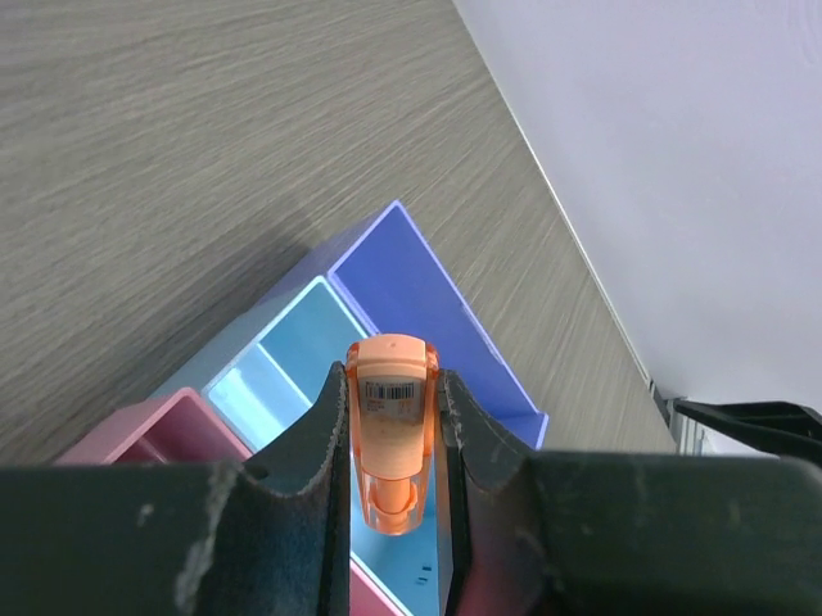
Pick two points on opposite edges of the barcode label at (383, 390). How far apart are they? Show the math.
True span ≈ 1.3 cm
Opposite edges: (366, 390), (414, 391)
Span in the image = √((414 − 366)² + (391 − 390)²) = 48 px
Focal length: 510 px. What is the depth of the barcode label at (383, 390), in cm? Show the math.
Distance = focal length × true span ÷ span in the image = 510 × 1.3 ÷ 48 = 13.8 cm
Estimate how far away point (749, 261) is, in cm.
62.6
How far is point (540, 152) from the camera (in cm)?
66.3
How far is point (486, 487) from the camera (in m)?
0.06
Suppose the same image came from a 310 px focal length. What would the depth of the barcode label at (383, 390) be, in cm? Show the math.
Distance = focal length × true span ÷ span in the image = 310 × 1.3 ÷ 48 = 8.4 cm
